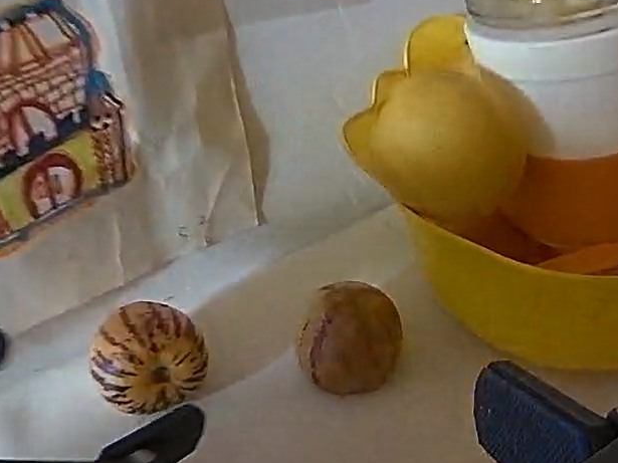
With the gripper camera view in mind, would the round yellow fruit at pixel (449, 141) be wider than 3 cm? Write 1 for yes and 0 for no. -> 1
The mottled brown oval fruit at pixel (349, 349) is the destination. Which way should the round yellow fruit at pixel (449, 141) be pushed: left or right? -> left
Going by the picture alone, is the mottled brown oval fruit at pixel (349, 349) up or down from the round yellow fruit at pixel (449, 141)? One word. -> down
